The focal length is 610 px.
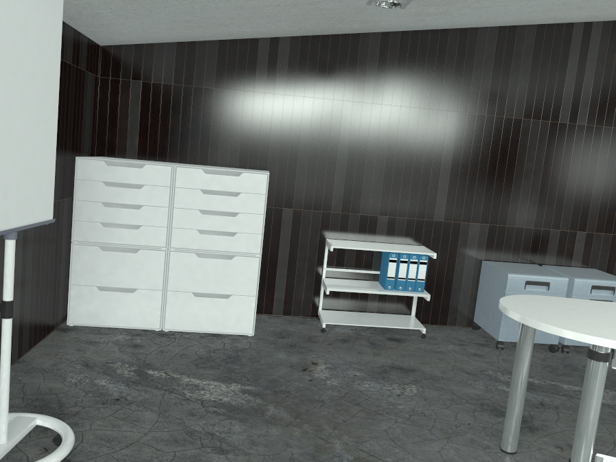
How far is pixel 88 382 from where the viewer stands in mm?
3324

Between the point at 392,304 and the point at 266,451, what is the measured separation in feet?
8.15

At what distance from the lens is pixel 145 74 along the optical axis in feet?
15.2

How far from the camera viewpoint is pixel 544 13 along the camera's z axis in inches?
173

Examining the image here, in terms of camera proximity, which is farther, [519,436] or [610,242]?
[610,242]

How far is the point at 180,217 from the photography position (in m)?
4.19

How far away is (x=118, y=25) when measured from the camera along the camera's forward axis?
3.97 m

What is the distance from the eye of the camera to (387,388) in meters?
3.57

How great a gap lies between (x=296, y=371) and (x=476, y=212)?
7.00ft

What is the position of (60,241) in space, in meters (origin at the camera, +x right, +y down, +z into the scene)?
(-1.64, 0.07, 4.07)

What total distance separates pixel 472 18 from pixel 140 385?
11.1 ft

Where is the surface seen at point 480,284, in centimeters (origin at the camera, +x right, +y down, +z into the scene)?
(142, 44, 497)

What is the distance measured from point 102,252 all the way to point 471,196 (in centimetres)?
285

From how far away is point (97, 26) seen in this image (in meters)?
3.96

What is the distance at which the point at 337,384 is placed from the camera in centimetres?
358

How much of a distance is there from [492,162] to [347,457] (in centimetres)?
298

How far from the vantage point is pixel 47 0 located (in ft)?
7.79

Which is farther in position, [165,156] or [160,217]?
[165,156]

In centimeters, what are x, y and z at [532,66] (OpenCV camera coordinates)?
(180, -131, 482)

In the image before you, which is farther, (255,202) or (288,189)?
(288,189)

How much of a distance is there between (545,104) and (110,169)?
338 centimetres

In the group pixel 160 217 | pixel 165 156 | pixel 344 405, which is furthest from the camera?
pixel 165 156

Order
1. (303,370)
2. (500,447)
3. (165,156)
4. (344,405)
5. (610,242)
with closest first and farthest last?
1. (500,447)
2. (344,405)
3. (303,370)
4. (165,156)
5. (610,242)
